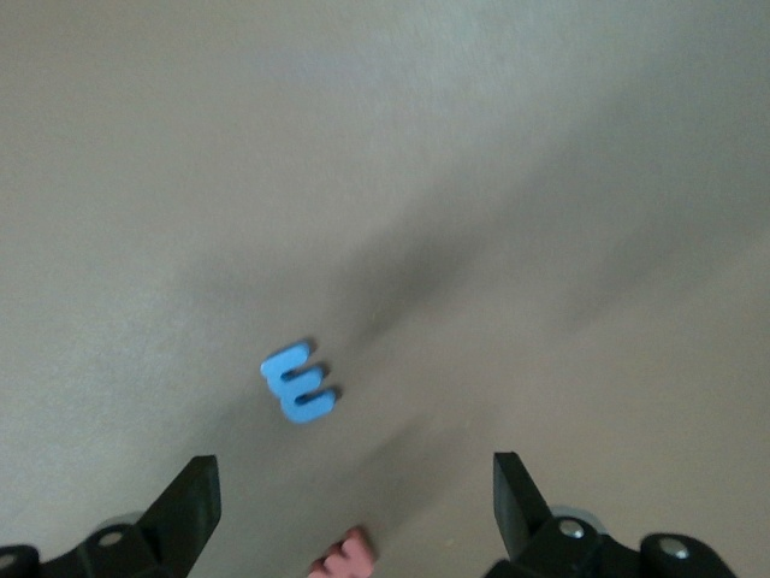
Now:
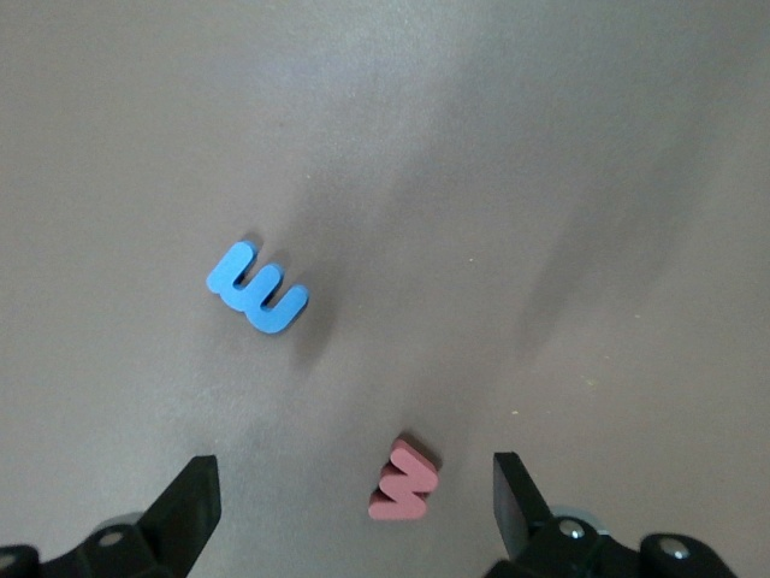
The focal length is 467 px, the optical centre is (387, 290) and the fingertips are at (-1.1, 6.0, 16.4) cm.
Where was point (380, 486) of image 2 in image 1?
[325, 562]
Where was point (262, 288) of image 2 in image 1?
[303, 387]
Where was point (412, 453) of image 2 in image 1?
[358, 544]
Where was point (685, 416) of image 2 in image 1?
out of view
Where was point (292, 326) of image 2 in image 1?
[314, 421]
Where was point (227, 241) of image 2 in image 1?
[289, 337]
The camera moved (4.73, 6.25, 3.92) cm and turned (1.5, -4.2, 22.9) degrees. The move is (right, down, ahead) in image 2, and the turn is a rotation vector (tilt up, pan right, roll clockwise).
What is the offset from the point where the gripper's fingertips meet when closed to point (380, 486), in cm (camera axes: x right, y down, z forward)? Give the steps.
In image 1: (325, 562)
Lens distortion: small
With the camera's turn undone = (325, 562) rotated by (-1.5, 4.2, -22.9) degrees = (473, 575)
Disparity in x = 473 − 380 = 93 px
Pixels from centre = 473 − 387 = 86 px
Depth = (focal length × move right − pixels from centre × move ahead) / disparity = (467 × 4.73 − 86 × 3.92) / 93 = (2208.91 − 337.12) / 93 = 1871.79 / 93 = 20.1 cm
Right of the camera = (x − centre x) × depth / focal length = (380 − 387) × 20.1 / 467 = -0.3 cm
Down from the camera = (y − centre y) × depth / focal length = (486 − 290) × 20.1 / 467 = 8.4 cm
From the fingertips = (right, down, depth) − fingertips = (-0.3, 8.4, 20.1) − (-1.1, 6.0, 16.4) = (0.8, 2.4, 3.7) cm
Between the fingers? no
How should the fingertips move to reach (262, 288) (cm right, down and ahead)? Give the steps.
In image 1: (303, 387)
Lens distortion: small
With the camera's turn undone = (303, 387) rotated by (-1.5, 4.2, -22.9) degrees = (383, 417)
Disparity in y = 417 − 288 = 129 px
Pixels from centre = 417 − 290 = 127 px
Depth = (focal length × move down − pixels from centre × move ahead) / disparity = (467 × 6.25 − 127 × 3.92) / 129 = (2918.75 − 497.84) / 129 = 2420.91 / 129 = 18.8 cm
Right of the camera = (x − centre x) × depth / focal length = (262 − 387) × 18.8 / 467 = -5.0 cm
Down from the camera = (y − centre y) × depth / focal length = (288 − 290) × 18.8 / 467 = -0.1 cm
From the fingertips = (right, down, depth) − fingertips = (-5.0, -0.1, 18.8) − (-1.1, 6.0, 16.4) = (-3.9, -6.1, 2.4) cm
Between the fingers? no
